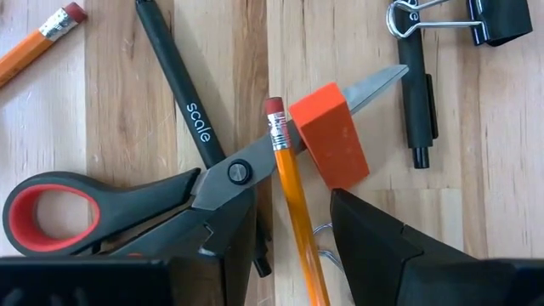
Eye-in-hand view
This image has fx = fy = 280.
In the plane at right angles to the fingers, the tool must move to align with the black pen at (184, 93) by 50 mm left and 39 mm up.
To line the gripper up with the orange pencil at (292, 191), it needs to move 3 mm left.
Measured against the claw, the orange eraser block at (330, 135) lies right.
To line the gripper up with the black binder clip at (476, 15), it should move 78 mm right and 72 mm up.
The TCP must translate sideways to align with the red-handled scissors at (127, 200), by 73 mm left.
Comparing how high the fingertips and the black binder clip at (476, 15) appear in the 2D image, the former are lower.
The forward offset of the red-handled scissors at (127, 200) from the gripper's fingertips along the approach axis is 8 mm.
